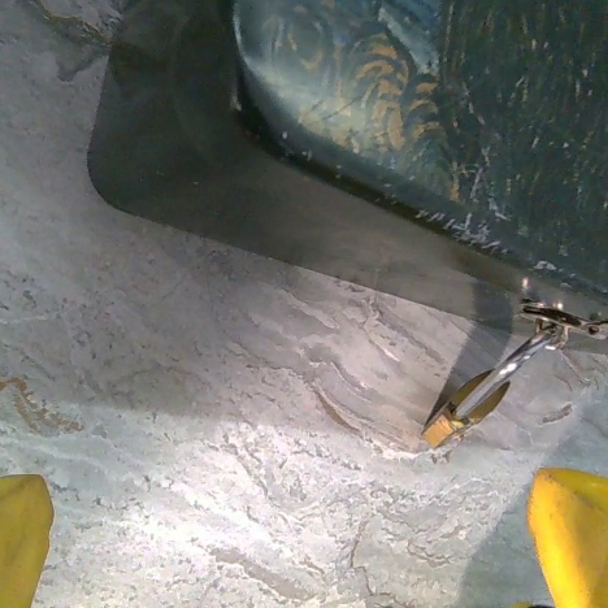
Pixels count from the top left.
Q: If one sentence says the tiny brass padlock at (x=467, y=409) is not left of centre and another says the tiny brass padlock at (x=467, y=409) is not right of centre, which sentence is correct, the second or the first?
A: the first
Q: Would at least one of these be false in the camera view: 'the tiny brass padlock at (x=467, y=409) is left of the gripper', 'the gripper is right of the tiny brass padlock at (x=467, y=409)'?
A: yes
